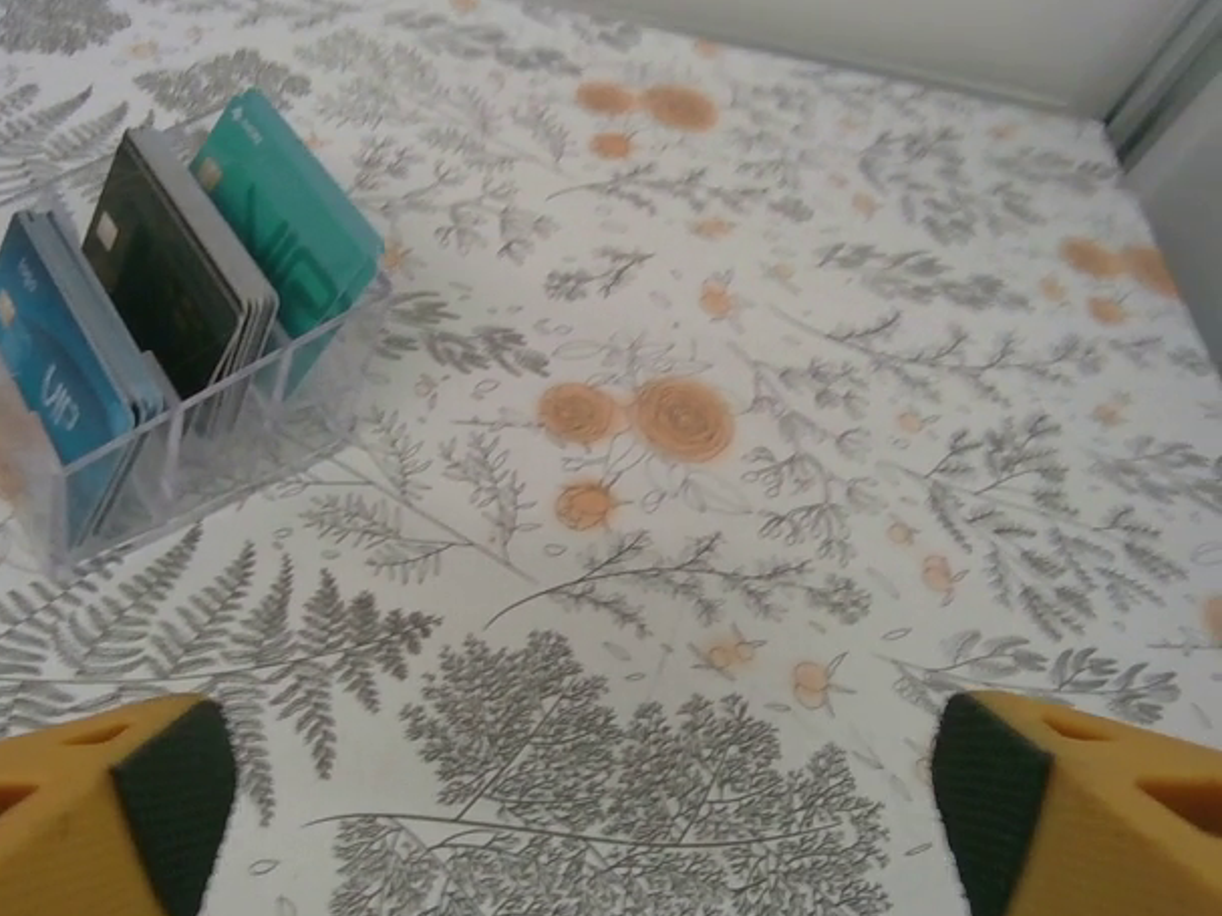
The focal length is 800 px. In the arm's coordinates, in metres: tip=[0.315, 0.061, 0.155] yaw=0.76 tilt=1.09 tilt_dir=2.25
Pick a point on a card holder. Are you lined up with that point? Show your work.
Card holder: at (298, 401)
Spot straight below the gripper: (502, 886)
Error right in the image ~ -0.072 m
Error up in the image ~ 0.126 m
Image right, in the arm's axes = (cos(yaw), sin(yaw)) = (cos(0.76), sin(0.76)) = (0.725, 0.689)
Image up, in the arm's axes = (-sin(yaw), cos(yaw)) = (-0.689, 0.725)
Move = error right * image right + error up * image up = -0.072 * (0.725, 0.689) + 0.126 * (-0.689, 0.725) = (-0.139, 0.042) m
New position = tip + move = (0.315, 0.061) + (-0.139, 0.042) = (0.176, 0.103) m
Distance to move = sqrt((-0.139)**2 + 0.042**2) = 0.145 m
Lined up (within 0.02 m)? 0.145 >= 0.02, so no
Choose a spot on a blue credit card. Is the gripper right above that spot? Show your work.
Blue credit card: at (61, 375)
Spot straight below the gripper: (502, 886)
Error right in the image ~ -0.137 m
Error up in the image ~ 0.123 m
Image right, in the arm's axes = (cos(yaw), sin(yaw)) = (cos(0.76), sin(0.76)) = (0.725, 0.689)
Image up, in the arm's axes = (-sin(yaw), cos(yaw)) = (-0.689, 0.725)
Move = error right * image right + error up * image up = -0.137 * (0.725, 0.689) + 0.123 * (-0.689, 0.725) = (-0.184, -0.005) m
New position = tip + move = (0.315, 0.061) + (-0.184, -0.005) = (0.131, 0.056) m
Distance to move = sqrt((-0.184)**2 + (-0.005)**2) = 0.184 m
Lined up (within 0.02 m)? 0.184 >= 0.02, so no
